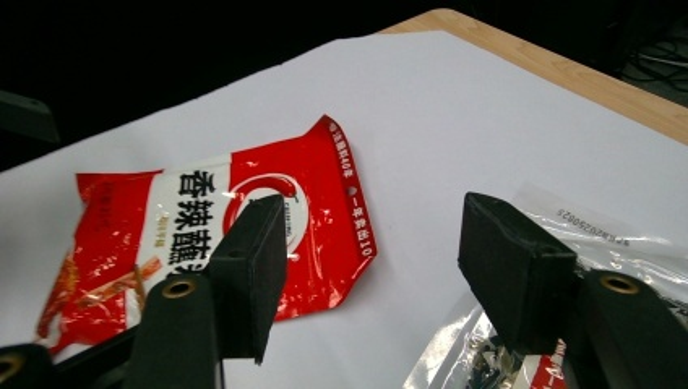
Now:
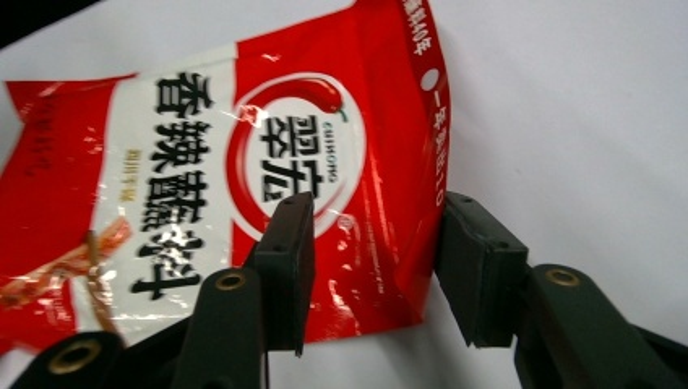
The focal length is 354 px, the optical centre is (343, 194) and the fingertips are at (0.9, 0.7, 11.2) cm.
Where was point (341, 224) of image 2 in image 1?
[293, 258]
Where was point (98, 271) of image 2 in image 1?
[141, 287]
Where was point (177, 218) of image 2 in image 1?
[192, 256]
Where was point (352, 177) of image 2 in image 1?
[300, 233]
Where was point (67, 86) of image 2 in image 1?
[119, 177]
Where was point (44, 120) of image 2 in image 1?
[106, 197]
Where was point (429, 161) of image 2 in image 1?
[351, 231]
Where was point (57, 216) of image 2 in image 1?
[114, 255]
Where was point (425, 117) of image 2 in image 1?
[347, 206]
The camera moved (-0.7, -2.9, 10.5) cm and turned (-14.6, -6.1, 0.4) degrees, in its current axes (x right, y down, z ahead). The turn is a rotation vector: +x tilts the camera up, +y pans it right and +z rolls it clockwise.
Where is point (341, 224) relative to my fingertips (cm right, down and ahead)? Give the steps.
Same point in image 1: (293, 258)
Lens distortion: small
With the camera's turn undone = (293, 258) rotated by (14.6, 6.1, -0.4) degrees = (332, 167)
Shift in y = 167 − 224 = -57 px
Pixels from centre = 167 − 194 = -27 px
Depth = (focal length × move down − pixels from centre × move ahead) ÷ shift = (354 × (-2.9) − (-27) × 10.5) ÷ (-57) = (-1026.6 − (-283.5)) ÷ (-57) = -743.1 ÷ (-57) = 13.0 cm
Right of the camera = (x − centre x) × depth ÷ focal length = (341 − 343) × 13.0 ÷ 354 = -0.1 cm
Down from the camera = (y − centre y) × depth ÷ focal length = (224 − 194) × 13.0 ÷ 354 = 1.1 cm
From the fingertips = (right, down, depth) − fingertips = (-0.1, 1.1, 13.0) − (0.9, 0.7, 11.2) = (-1.0, 0.4, 1.8) cm
Is that point where the fingertips would close? no
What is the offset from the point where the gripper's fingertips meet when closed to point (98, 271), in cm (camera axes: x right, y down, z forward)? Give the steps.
Same point in image 1: (141, 287)
Lens distortion: small
With the camera's turn undone = (141, 287) rotated by (14.6, 6.1, -0.4) degrees = (194, 194)
Shift in x = 194 − 98 = 96 px
Pixels from centre = 194 − 343 = -149 px
Depth = (focal length × move right − pixels from centre × move ahead) ÷ shift = (354 × (-0.7) − (-149) × 10.5) ÷ 96 = (-247.8 − (-1564.5)) ÷ 96 = 1316.7 ÷ 96 = 13.7 cm
Right of the camera = (x − centre x) × depth ÷ focal length = (98 − 343) × 13.7 ÷ 354 = -9.5 cm
Down from the camera = (y − centre y) × depth ÷ focal length = (271 − 194) × 13.7 ÷ 354 = 3.0 cm
From the fingertips = (right, down, depth) − fingertips = (-9.5, 3.0, 13.7) − (0.9, 0.7, 11.2) = (-10.4, 2.3, 2.5) cm
Is that point where the fingertips would close? no
